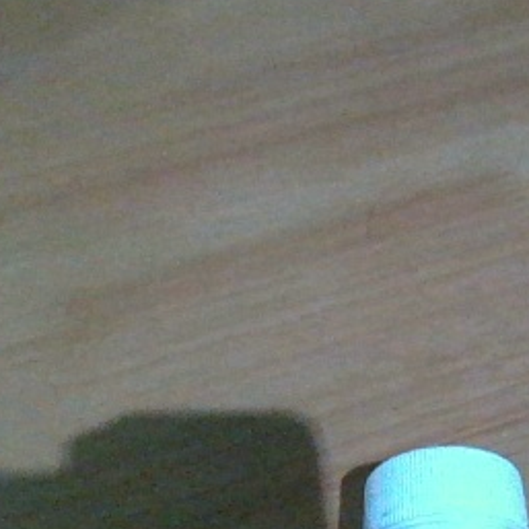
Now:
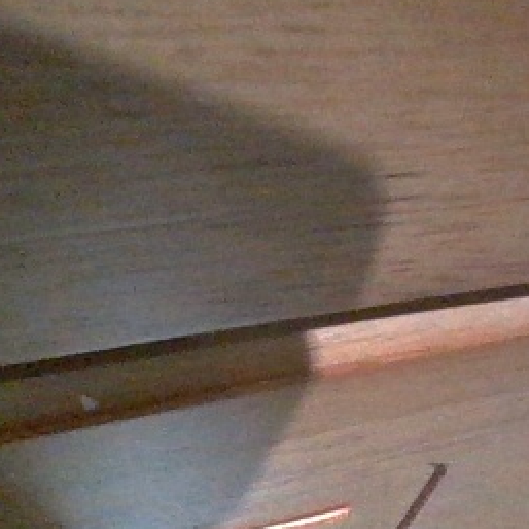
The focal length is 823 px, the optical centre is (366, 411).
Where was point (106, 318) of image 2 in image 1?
out of view
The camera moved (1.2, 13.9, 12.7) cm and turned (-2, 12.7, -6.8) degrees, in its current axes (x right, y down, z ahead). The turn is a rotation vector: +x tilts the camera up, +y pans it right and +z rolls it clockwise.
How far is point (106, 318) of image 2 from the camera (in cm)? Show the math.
Match in image 1: out of view, so can't triangulate
Depth ≈ 5.8 cm
